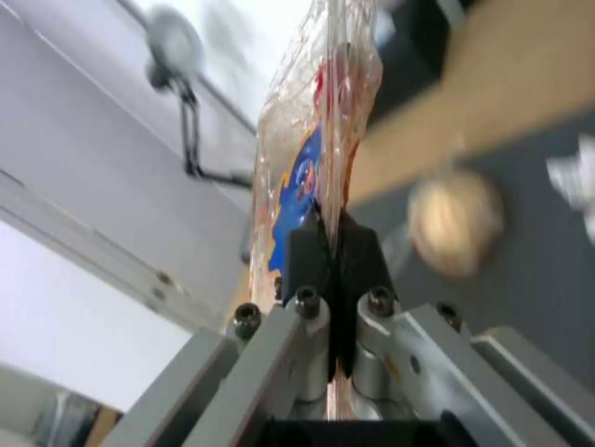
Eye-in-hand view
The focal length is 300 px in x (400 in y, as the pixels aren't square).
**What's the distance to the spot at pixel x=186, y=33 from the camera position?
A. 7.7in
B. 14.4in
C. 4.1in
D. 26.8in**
D.

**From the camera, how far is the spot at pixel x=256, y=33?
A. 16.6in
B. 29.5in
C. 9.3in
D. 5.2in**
B.

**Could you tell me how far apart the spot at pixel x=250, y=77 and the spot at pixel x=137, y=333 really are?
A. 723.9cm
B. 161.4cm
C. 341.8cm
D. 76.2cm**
D.

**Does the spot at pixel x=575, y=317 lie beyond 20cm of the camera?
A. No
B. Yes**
B.

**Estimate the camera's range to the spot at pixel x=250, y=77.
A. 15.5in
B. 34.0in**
B.

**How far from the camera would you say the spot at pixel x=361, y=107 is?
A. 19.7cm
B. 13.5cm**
B.

